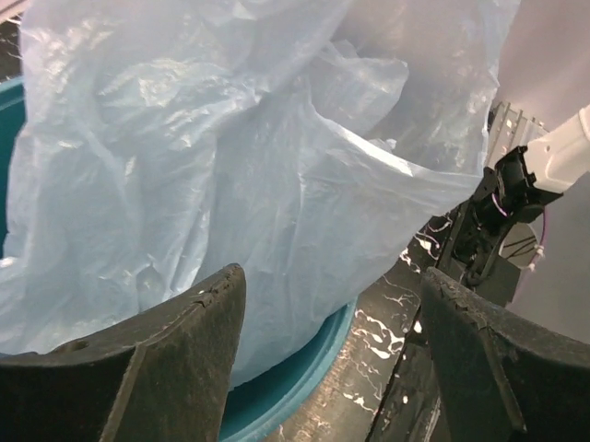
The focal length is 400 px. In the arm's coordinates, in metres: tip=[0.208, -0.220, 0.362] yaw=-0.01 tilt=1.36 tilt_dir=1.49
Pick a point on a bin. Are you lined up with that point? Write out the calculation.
Bin: pixel (265, 401)
Where the gripper would land if lowered vertically: (287, 320)
Offset right in the picture ≈ -0.006 m
Offset up in the picture ≈ -0.039 m
Picture right, in the arm's axes = (cos(yaw), sin(yaw)) = (cos(-0.01), sin(-0.01)) = (1.000, -0.010)
Picture up, in the arm's axes = (-sin(yaw), cos(yaw)) = (0.010, 1.000)
Move = offset right × picture right + offset up × picture up = -0.006 × (1.000, -0.010) + (-0.039) × (0.010, 1.000) = (-0.006, -0.039) m
Target = tip + move = (0.208, -0.220) + (-0.006, -0.039) = (0.202, -0.259) m
Length of the move = √((-0.006)² + (-0.039)²) = 0.039 m
Lined up (within 0.02 m)? 0.039 ≥ 0.02, so no
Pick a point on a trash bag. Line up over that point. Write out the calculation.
Trash bag: pixel (196, 161)
Where the gripper would land if lowered vertically: (287, 320)
Offset right in the picture ≈ -0.057 m
Offset up in the picture ≈ 0.056 m
Picture right, in the arm's axes = (cos(yaw), sin(yaw)) = (cos(-0.01), sin(-0.01)) = (1.000, -0.010)
Picture up, in the arm's axes = (-sin(yaw), cos(yaw)) = (0.010, 1.000)
Move = offset right × picture right + offset up × picture up = -0.057 × (1.000, -0.010) + 0.056 × (0.010, 1.000) = (-0.056, 0.057) m
Target = tip + move = (0.208, -0.220) + (-0.056, 0.057) = (0.152, -0.163) m
Length of the move = √((-0.056)² + 0.057²) = 0.080 m
Lined up already (within 0.02 m)? 0.080 ≥ 0.02, so no
